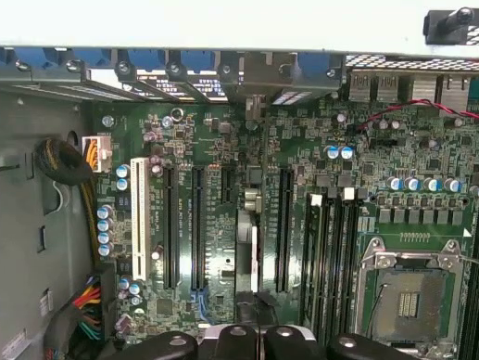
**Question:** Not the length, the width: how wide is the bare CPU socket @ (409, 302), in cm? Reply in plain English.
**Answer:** The estimated width of the bare CPU socket @ (409, 302) is 7.8 centimeters.

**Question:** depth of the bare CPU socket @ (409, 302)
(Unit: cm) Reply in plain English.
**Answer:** Measured from the camera, the bare CPU socket @ (409, 302) is 27.0 centimeters away.

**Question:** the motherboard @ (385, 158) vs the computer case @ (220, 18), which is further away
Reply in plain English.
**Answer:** For the motherboard @ (385, 158) versus the computer case @ (220, 18), the deeper object is the motherboard.

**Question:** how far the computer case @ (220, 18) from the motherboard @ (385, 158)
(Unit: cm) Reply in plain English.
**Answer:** Taking depth into account, the computer case @ (220, 18) and the motherboard @ (385, 158) are 19.0 centimeters apart.

